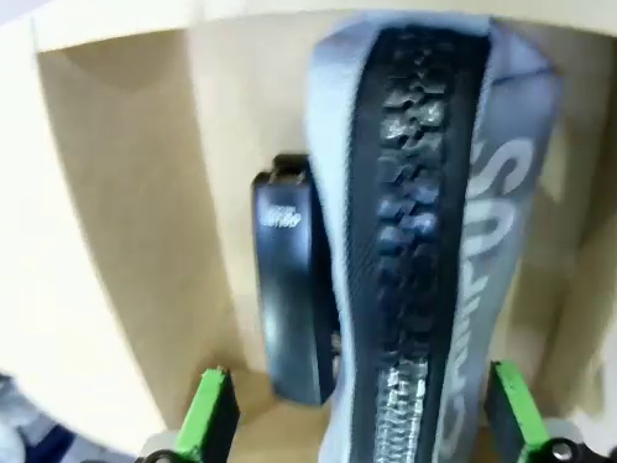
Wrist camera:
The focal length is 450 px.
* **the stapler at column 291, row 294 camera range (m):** 0.174
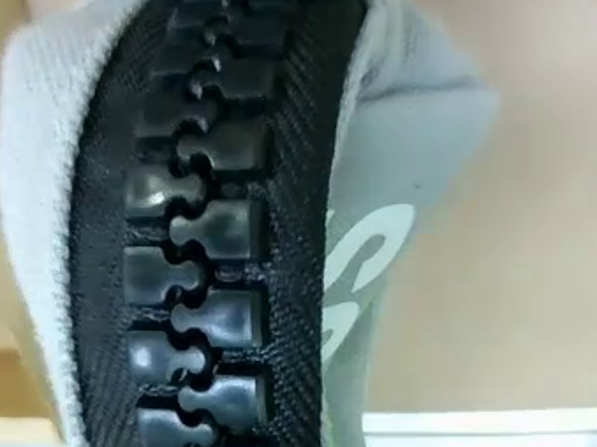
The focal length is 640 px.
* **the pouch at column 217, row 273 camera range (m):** 0.066
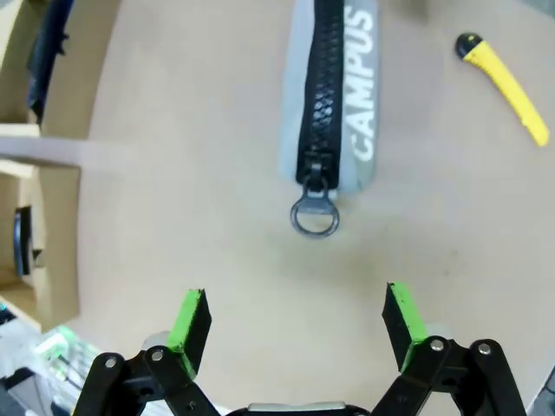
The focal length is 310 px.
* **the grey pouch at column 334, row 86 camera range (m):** 0.215
